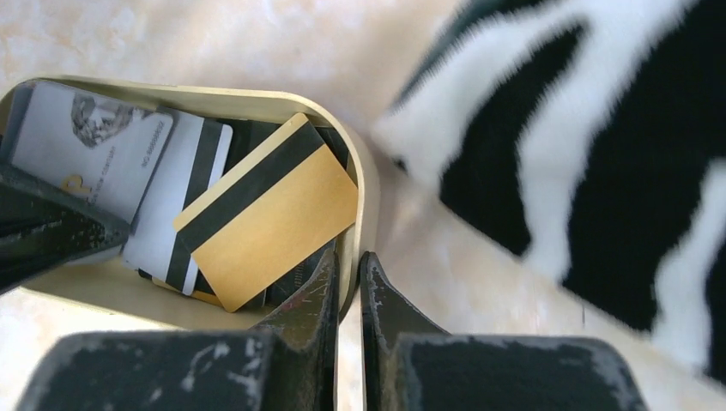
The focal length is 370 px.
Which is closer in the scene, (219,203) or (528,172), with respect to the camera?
(528,172)

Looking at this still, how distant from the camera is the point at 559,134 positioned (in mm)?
115

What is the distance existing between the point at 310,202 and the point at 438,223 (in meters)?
0.06

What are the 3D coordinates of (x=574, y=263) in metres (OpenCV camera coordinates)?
(0.081, 0.022, 0.141)

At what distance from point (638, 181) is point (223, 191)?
161 mm

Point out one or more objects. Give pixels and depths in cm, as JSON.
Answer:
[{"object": "pale card", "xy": [93, 144], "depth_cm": 16.1}, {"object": "tray wall", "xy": [365, 196], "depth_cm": 14.2}, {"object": "striped card", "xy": [180, 196], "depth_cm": 18.0}]

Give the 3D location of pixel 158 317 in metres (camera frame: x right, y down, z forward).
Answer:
(-0.090, 0.050, 0.162)

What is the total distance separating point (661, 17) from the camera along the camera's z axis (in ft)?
0.31

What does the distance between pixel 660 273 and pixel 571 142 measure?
0.06 metres

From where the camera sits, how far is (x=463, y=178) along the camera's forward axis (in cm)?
14.6

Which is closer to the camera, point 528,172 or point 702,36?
point 702,36

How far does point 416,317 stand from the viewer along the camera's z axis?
8.3 cm

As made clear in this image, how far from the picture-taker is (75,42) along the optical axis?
214mm

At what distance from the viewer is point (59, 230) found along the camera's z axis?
0.16 metres

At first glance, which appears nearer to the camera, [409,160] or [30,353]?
[409,160]

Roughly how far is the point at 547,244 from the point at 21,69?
12.02 inches

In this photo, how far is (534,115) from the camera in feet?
0.40

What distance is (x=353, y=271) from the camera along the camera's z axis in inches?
5.26
